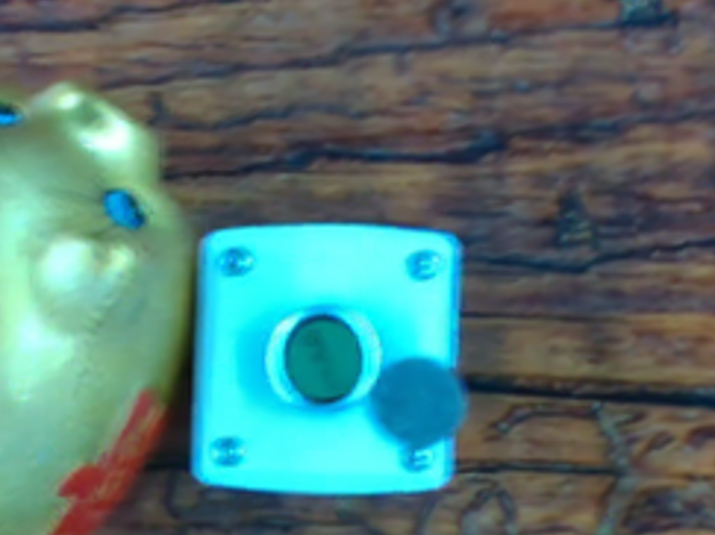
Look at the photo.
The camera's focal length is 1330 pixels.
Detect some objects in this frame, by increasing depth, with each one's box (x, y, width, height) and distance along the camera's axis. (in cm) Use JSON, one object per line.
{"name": "white push button box", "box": [191, 223, 271, 274], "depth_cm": 35.8}
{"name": "gray round disc", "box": [368, 359, 100, 91], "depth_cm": 36.5}

